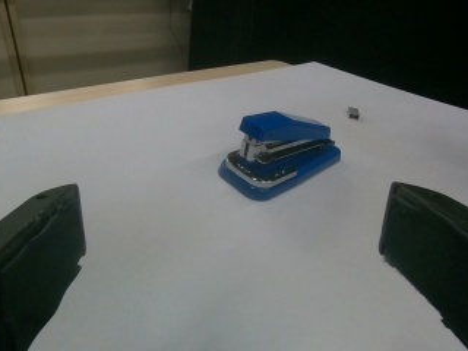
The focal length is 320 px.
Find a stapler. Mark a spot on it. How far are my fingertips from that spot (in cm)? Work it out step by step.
Where the fingertips would meet: at (226, 196), depth ≈ 11.4 cm
Stapler: at (288, 149), depth ≈ 28.8 cm
Forward = object depth - fingertip depth = 28.8 - 11.4 = 17.4 cm
Right of the fingertips ≈ 7.2 cm
Down from the fingertips ≈ -3.1 cm
Straight-line distance = √(forward² + right² + down²) = √(17.4² + 7.2² + (-3.1)²) = 19.1 cm
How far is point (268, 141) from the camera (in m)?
0.255
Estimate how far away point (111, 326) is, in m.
0.166
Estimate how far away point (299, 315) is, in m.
0.182
